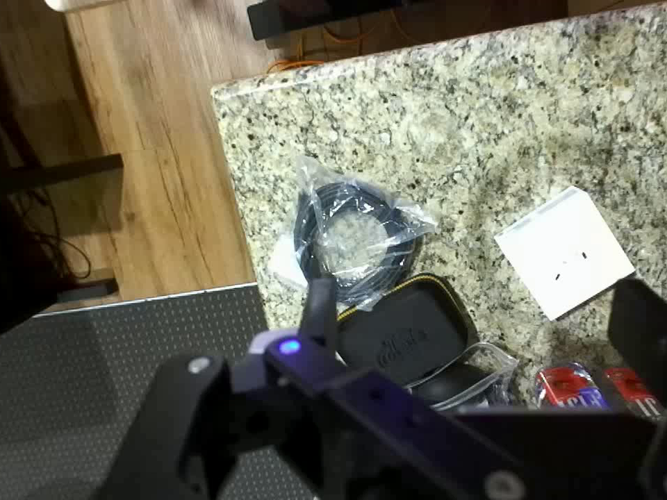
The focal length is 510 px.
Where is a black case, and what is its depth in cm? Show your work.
Location: (410, 333)
Endpoints: (383, 298), (428, 375)
Size in the image = sqrt((428 - 383)^2 + (375 - 298)^2) = 89 px
Real size ≈ 9.9 cm
Depth = focal length * real size / size in the image = 510 * 9.9 / 89 = 56.7 cm
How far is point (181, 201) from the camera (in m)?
1.48
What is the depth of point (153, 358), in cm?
163.3
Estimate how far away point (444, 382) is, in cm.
53.7
